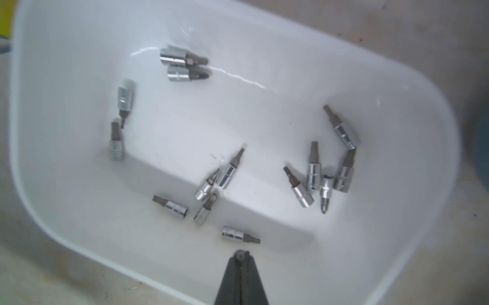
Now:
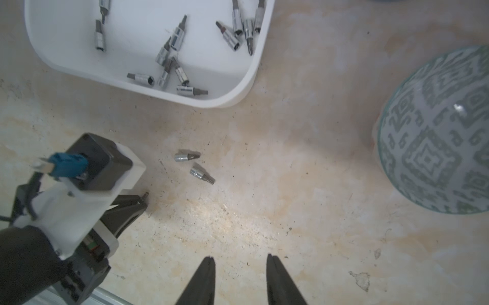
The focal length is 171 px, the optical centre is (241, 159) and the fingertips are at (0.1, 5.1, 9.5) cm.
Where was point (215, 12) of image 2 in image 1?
[284, 150]
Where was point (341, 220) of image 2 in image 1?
out of view
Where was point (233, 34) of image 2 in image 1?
[307, 192]
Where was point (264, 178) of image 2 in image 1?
out of view
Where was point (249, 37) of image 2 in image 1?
[326, 197]
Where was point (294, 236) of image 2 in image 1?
out of view
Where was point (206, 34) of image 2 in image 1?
[269, 175]
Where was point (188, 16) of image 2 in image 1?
[246, 147]
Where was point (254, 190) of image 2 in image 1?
out of view
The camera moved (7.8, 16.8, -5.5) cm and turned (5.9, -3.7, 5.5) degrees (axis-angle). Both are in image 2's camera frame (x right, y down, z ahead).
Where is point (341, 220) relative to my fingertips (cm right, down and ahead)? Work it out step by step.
Match in image 1: out of view, so can't triangulate
Depth ≈ 20.4 cm
Right of the camera ≈ 12.0 cm
Down from the camera ≈ 6.7 cm
From the fingertips = (right, down, depth) - fingertips = (12.0, 6.7, 20.4) - (0.1, 5.1, 9.5) = (11.9, 1.6, 10.9) cm
If I closed now, would that point be between the fingertips? no
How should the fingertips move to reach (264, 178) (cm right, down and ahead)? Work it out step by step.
Match in image 1: out of view, so can't triangulate
Depth ≈ 21.6 cm
Right of the camera ≈ 2.9 cm
Down from the camera ≈ 2.2 cm
From the fingertips = (right, down, depth) - fingertips = (2.9, 2.2, 21.6) - (0.1, 5.1, 9.5) = (2.8, -2.9, 12.1) cm
If I closed now, would that point be between the fingertips? no
